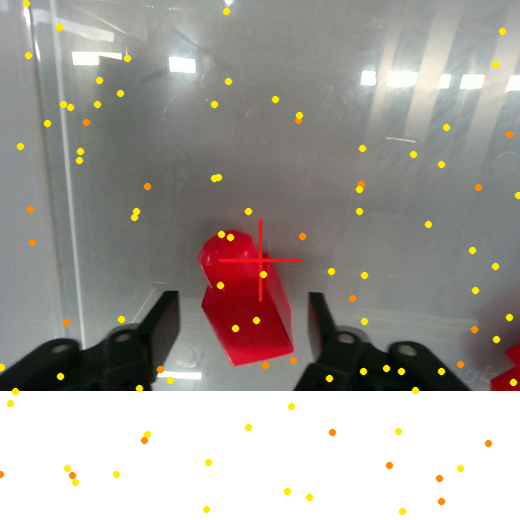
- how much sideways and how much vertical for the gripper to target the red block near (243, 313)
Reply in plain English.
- That's 0.2 cm to the right and 1.5 cm up.
